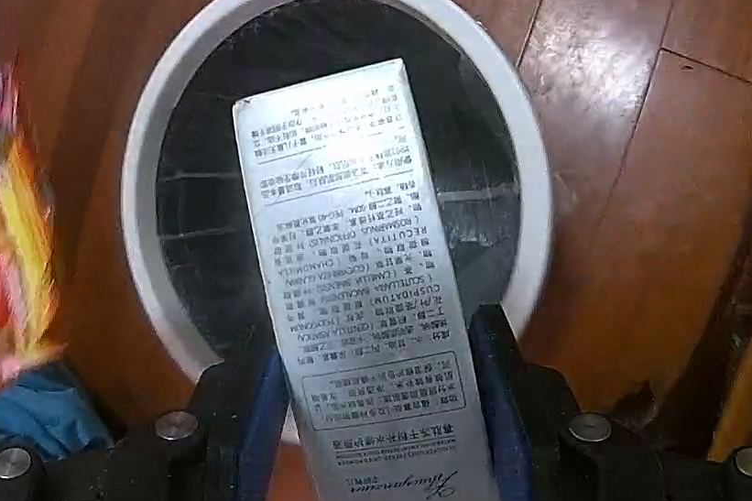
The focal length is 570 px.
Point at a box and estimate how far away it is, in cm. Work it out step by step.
Position in the image: (332, 153)
Endpoints: (281, 355), (462, 313)
Size in the image = sqrt((462 - 281)^2 + (355 - 313)^2) = 186 px
True size: about 3.6 cm
Distance from the camera = focal length * true size / size in the image = 570 * 3.6 / 186 = 11.0 cm
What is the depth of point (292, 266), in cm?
10.8
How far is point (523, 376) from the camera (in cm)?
9.3
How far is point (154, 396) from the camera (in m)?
0.65
